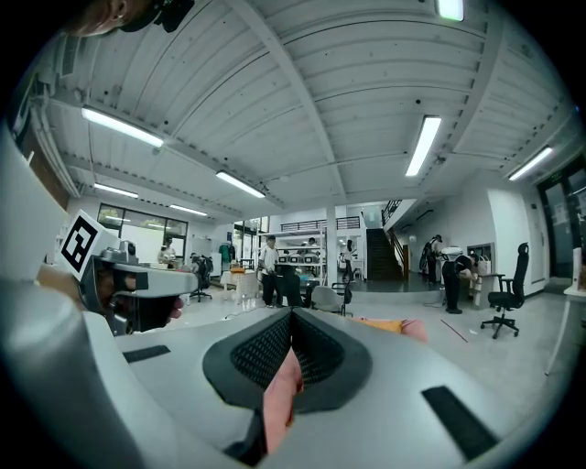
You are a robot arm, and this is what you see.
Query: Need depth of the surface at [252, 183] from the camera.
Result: 300.1cm
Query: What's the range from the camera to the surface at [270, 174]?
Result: 266.1cm
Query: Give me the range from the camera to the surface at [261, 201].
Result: 397.7cm
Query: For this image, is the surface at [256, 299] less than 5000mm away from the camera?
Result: yes
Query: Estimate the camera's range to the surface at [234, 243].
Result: 507.4cm
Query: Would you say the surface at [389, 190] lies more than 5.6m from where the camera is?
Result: no
